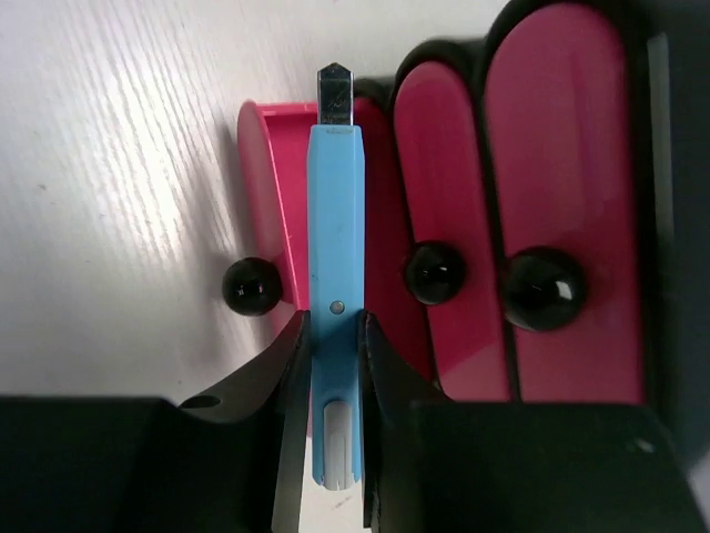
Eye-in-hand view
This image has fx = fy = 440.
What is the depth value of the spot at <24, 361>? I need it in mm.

Roughly 202 mm.

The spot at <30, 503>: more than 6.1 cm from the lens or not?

Nope.

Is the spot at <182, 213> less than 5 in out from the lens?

Nope.

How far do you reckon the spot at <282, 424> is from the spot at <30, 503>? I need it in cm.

Looks like 4.2 cm.

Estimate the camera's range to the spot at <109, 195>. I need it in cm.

That's 21.3 cm.

